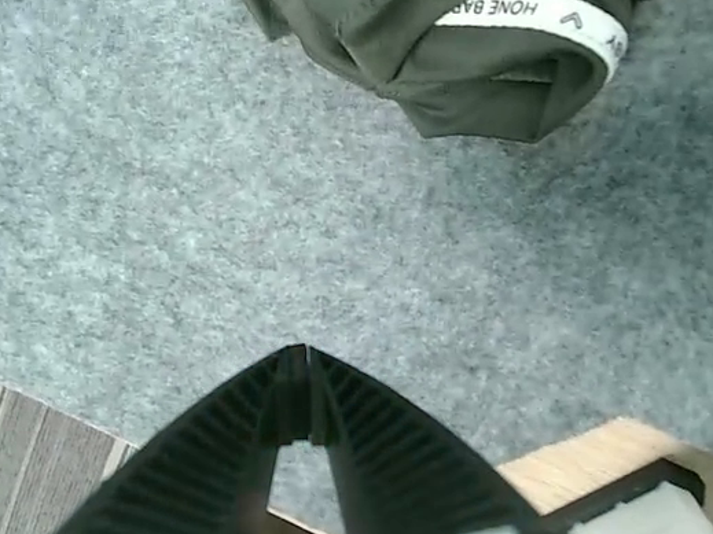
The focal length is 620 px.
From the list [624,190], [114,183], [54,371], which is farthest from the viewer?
[54,371]

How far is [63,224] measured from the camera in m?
0.213

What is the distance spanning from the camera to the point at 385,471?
3.70 inches

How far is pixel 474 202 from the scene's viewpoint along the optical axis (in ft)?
0.635

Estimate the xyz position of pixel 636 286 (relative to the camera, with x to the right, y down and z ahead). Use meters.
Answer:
(0.086, 0.006, 0.193)

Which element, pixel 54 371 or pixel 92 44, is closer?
pixel 92 44

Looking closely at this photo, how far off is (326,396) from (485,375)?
105 mm

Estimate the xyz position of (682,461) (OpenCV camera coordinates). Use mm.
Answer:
(110, 66, 214)

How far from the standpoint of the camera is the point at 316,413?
0.391 feet

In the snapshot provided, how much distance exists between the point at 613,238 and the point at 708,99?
46 millimetres

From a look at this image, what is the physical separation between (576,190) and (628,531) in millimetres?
114

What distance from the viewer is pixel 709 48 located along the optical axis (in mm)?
174

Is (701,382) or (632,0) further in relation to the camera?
(701,382)

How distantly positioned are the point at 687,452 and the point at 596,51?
0.455 ft

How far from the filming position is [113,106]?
200mm

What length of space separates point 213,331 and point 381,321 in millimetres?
60

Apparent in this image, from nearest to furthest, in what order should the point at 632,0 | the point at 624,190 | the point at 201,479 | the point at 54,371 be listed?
the point at 201,479, the point at 632,0, the point at 624,190, the point at 54,371

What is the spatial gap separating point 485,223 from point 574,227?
0.087 ft

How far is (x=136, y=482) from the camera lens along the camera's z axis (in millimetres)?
89

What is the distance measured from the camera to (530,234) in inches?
7.63

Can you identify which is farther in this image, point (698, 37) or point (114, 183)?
point (114, 183)

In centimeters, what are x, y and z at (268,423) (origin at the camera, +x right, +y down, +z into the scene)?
(-1.6, 2.8, 11.1)

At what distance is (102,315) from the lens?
221 millimetres
